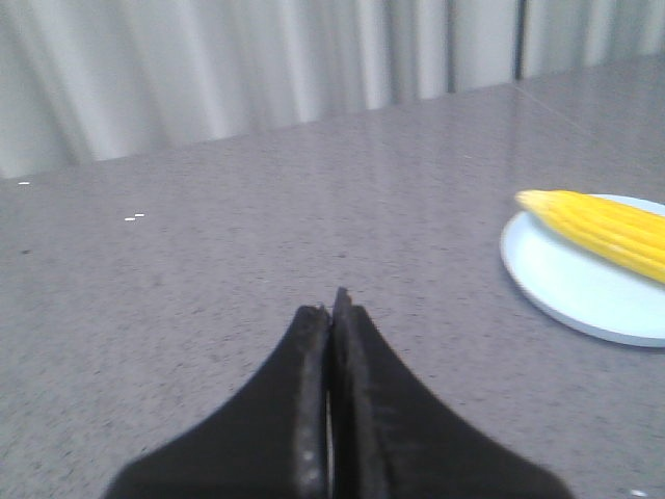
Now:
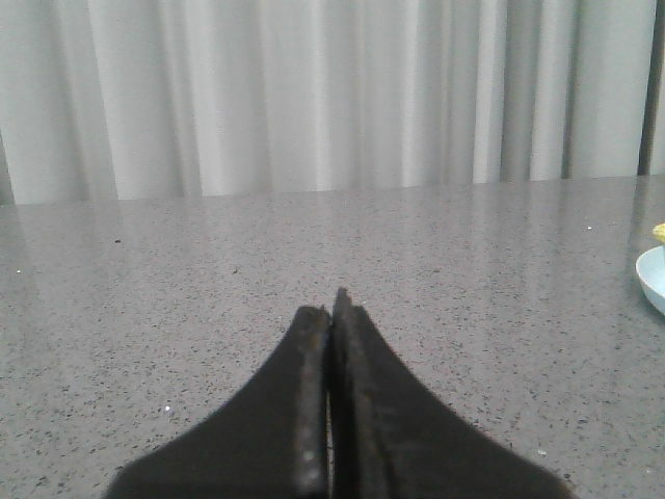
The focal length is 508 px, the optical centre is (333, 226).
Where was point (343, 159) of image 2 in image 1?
[234, 104]
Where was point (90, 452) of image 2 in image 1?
out of view
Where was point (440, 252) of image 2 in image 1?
[342, 227]
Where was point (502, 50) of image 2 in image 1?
out of view
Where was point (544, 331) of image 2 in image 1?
[432, 323]
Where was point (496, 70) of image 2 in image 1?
out of view
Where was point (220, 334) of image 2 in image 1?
[158, 378]
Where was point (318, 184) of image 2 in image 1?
[213, 133]
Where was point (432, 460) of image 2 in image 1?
on the gripper
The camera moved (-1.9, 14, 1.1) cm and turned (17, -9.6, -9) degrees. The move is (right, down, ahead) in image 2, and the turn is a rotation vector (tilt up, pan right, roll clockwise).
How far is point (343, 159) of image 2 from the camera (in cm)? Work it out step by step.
Same point in image 1: (234, 104)
Lens distortion: small
Corrected for the turn = (234, 104) rotated by (-17, 9.6, 9) degrees = (330, 251)
Parallax in y = 251 - 159 = 92 px
Pixels from centre = 251 - 226 = 25 px
Depth = (focal length · move down - pixels from centre · move ahead) / parallax = (508 · 14 - 25 · 1.1) / 92 = (7112 - 27.5) / 92 = 7084.5 / 92 = 77.0 cm
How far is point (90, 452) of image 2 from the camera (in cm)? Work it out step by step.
Same point in image 1: out of view, so can't triangulate
Estimated depth ≈ 25.3 cm
